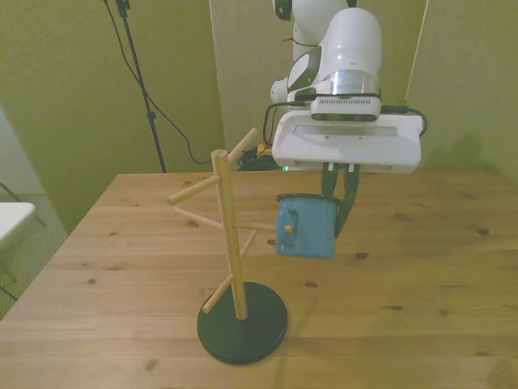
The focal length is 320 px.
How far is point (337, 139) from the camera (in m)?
0.443
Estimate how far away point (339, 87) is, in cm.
43.8
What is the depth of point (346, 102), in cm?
43.4
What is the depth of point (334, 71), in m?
0.451
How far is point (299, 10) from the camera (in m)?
0.646
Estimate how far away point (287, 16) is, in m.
0.813
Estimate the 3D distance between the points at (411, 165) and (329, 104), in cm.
13.7
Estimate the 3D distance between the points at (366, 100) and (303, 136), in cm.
9.6
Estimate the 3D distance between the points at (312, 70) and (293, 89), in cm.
5.0
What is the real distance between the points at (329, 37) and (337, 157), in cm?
19.3
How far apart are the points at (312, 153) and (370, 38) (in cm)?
18.8
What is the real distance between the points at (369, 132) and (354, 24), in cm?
16.3
